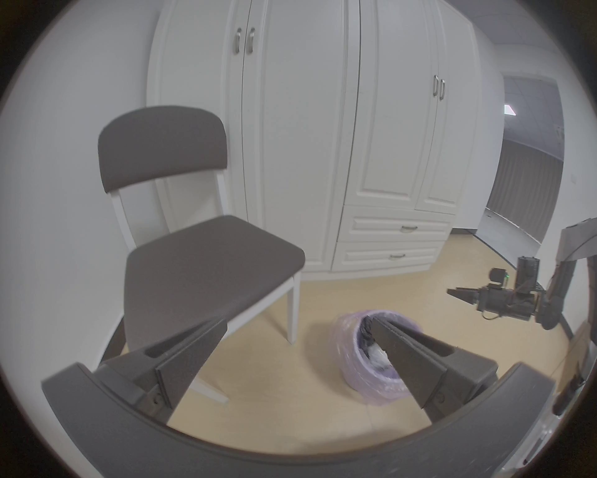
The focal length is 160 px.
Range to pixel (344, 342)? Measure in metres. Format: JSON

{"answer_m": 0.399}

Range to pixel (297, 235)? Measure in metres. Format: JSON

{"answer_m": 0.718}

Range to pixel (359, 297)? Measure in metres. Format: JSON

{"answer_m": 0.795}

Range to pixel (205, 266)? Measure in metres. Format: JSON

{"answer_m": 0.307}

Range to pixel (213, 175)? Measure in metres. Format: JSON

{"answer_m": 0.534}

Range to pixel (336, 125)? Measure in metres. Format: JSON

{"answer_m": 0.491}

